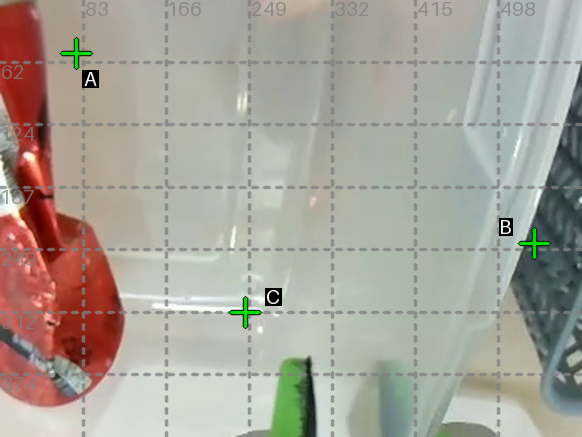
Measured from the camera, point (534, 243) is 27.7 cm away.
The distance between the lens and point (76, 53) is 20.7 cm.
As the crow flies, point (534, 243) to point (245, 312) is 14.3 cm.
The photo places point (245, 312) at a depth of 27.4 cm.
